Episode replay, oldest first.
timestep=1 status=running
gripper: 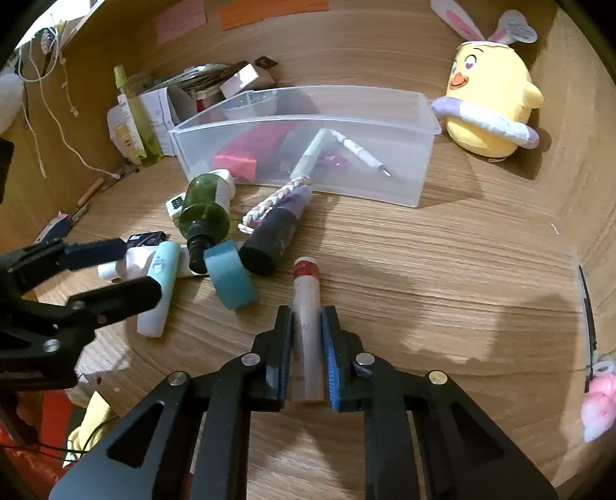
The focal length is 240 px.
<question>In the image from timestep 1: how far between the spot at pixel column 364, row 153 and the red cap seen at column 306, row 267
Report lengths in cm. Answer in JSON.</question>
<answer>{"answer_cm": 9.9}</answer>
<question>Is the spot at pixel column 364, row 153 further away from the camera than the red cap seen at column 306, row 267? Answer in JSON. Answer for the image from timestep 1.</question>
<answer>{"answer": true}</answer>
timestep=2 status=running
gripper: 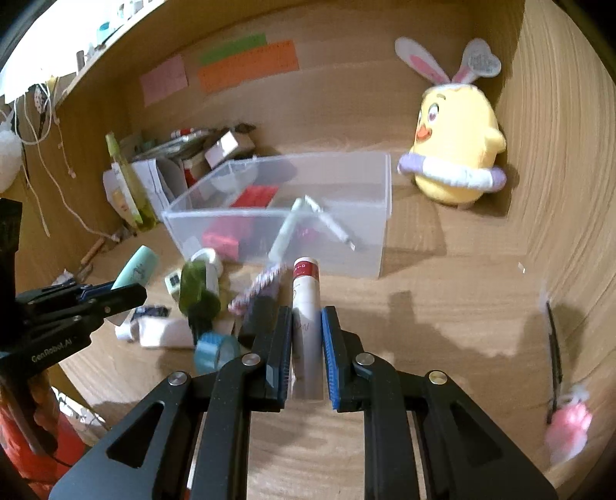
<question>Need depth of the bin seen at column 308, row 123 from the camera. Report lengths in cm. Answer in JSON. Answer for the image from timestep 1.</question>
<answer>{"answer_cm": 16.0}</answer>
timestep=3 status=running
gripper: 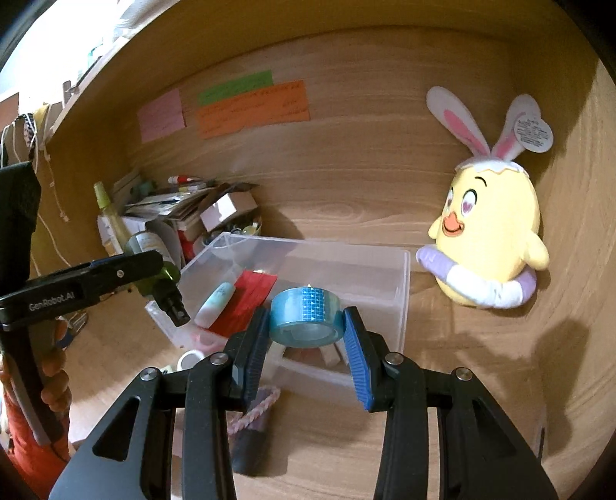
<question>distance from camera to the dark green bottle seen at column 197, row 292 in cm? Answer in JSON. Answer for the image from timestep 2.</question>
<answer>{"answer_cm": 19.6}</answer>
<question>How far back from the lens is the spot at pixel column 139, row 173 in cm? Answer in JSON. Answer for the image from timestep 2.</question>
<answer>{"answer_cm": 35.5}</answer>
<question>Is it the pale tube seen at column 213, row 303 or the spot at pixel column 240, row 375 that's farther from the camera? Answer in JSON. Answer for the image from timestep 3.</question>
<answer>{"answer": "pale tube seen at column 213, row 303"}</answer>
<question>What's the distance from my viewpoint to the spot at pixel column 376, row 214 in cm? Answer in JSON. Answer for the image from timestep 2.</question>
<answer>{"answer_cm": 17.5}</answer>
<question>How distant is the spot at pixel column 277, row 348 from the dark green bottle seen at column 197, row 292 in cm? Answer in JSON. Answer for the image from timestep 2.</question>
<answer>{"answer_cm": 13.9}</answer>
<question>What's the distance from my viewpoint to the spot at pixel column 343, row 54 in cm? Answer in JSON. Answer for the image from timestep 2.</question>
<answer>{"answer_cm": 28.9}</answer>
